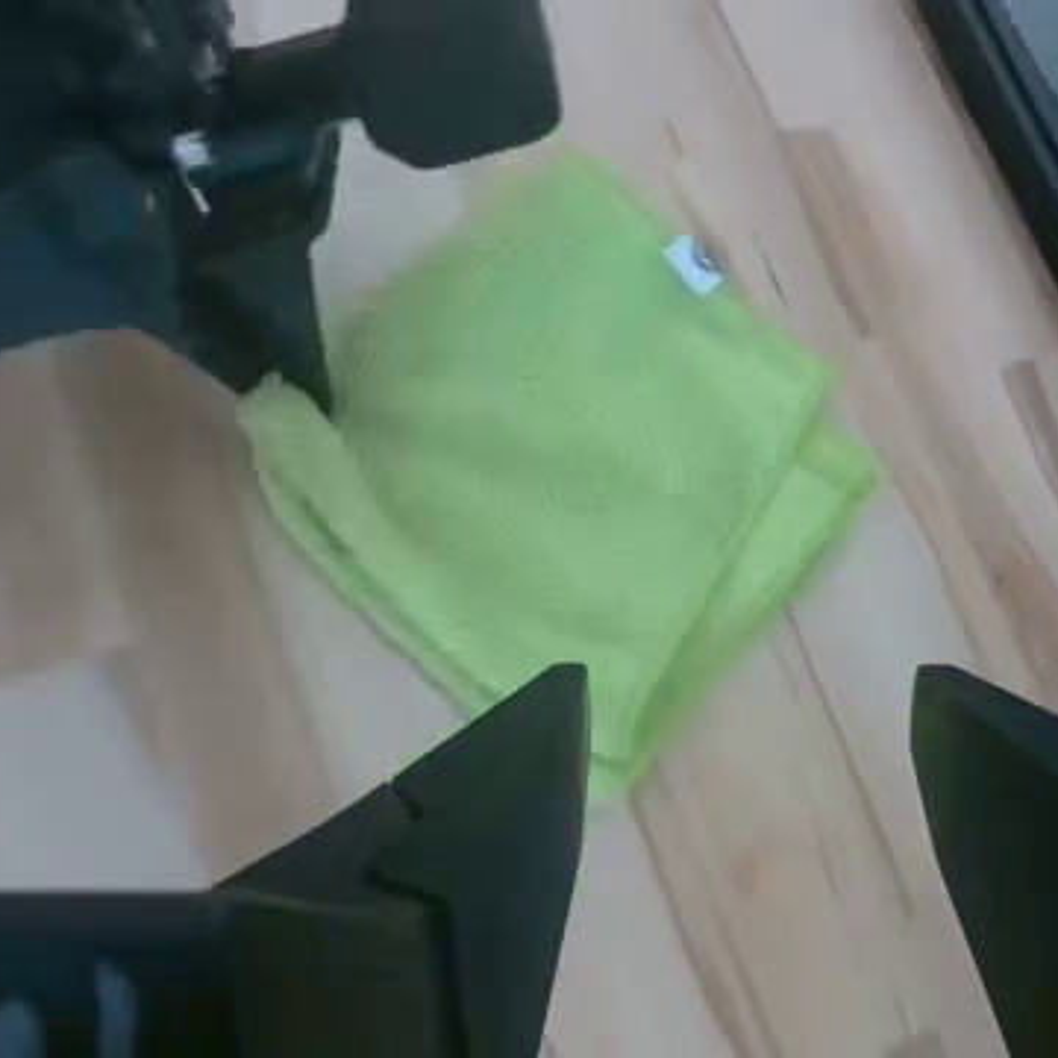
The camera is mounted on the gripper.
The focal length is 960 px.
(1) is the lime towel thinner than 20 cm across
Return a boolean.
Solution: True
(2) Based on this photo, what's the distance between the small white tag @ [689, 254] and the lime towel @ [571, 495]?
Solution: Around 10.4 cm.
